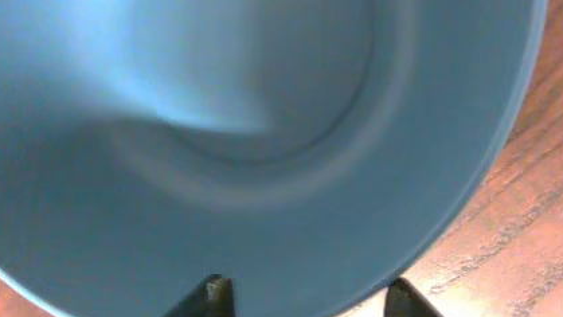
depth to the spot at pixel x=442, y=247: 14.6 centimeters
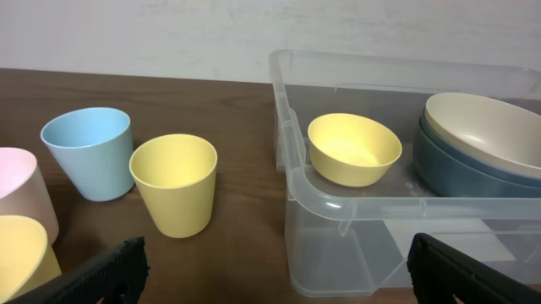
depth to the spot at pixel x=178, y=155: 28.6 centimeters
